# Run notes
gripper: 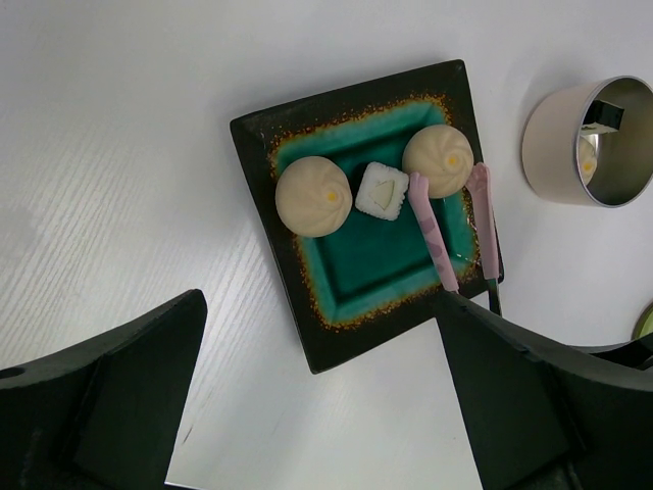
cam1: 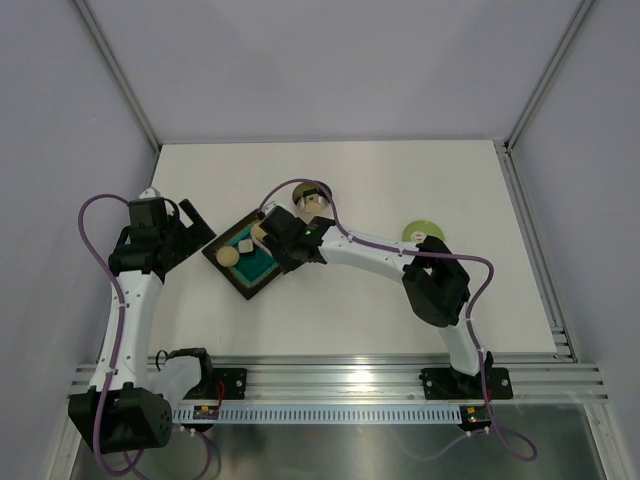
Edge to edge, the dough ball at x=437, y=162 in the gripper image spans 5.5 cm.
